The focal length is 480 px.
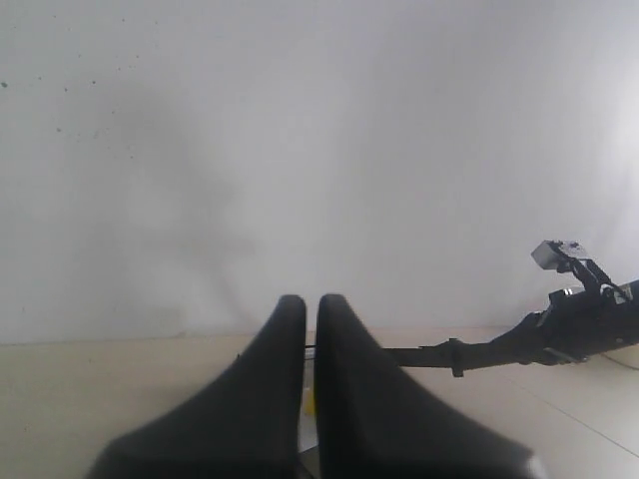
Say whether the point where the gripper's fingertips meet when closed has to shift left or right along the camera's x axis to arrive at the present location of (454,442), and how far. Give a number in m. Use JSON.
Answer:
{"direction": "right", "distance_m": 0.017}

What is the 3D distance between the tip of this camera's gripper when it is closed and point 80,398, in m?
0.54

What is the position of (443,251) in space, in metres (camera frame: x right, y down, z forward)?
(0.291, 0.075, 1.069)

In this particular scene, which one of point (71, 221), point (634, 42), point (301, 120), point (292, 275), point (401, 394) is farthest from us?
point (634, 42)

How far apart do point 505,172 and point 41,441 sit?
1.00m

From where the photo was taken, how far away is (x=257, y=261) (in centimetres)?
80.1

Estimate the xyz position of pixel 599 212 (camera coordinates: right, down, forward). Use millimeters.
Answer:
(845, -18, 1431)

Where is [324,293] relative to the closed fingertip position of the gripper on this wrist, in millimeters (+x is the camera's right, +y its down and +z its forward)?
(24, 116, 792)

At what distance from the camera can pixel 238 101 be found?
0.69m

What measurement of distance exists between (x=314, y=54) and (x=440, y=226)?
0.48 meters

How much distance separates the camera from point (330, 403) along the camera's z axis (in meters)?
0.09

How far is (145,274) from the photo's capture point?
69.8cm

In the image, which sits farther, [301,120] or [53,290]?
[301,120]

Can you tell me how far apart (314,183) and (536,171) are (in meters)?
0.65

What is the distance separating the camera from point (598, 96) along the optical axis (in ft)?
4.02

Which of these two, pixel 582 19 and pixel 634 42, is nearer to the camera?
pixel 582 19

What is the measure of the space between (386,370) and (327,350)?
1.3 cm

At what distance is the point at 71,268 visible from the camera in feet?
2.09

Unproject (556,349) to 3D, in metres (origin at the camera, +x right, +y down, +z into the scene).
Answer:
(0.246, 0.133, 0.490)

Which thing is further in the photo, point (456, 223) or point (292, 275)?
point (456, 223)

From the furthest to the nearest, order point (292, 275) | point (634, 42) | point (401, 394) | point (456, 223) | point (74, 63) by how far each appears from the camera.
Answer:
point (634, 42), point (456, 223), point (292, 275), point (74, 63), point (401, 394)

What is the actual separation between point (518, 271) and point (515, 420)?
54.8cm

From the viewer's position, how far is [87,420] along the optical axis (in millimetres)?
525

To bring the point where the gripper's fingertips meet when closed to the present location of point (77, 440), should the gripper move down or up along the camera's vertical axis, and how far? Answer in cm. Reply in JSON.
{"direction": "down", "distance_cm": 19.7}

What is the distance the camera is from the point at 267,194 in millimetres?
770

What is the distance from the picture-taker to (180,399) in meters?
0.60

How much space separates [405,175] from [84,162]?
569 mm
